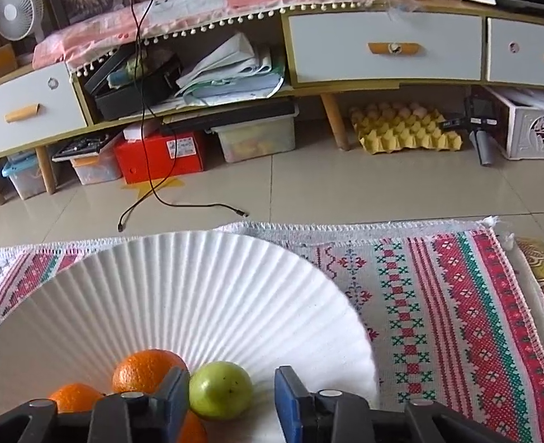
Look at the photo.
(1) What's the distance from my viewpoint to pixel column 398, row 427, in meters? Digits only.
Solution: 0.082
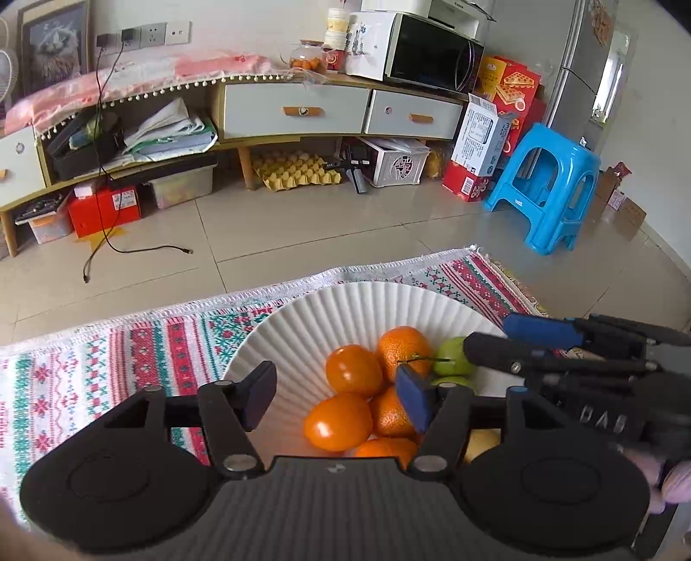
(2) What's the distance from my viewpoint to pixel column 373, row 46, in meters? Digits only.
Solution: 0.831
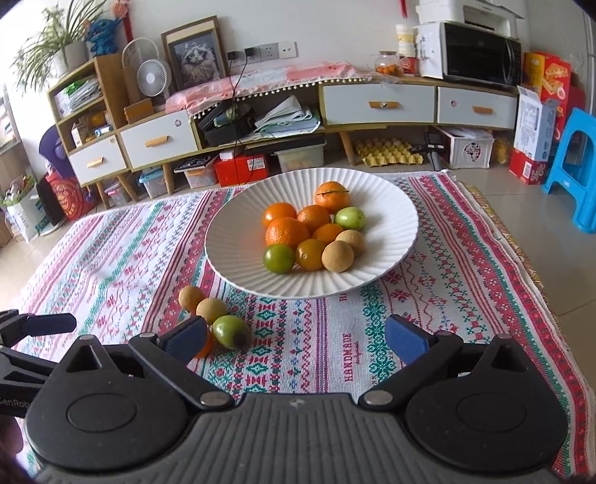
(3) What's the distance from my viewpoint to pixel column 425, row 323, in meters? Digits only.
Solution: 0.198
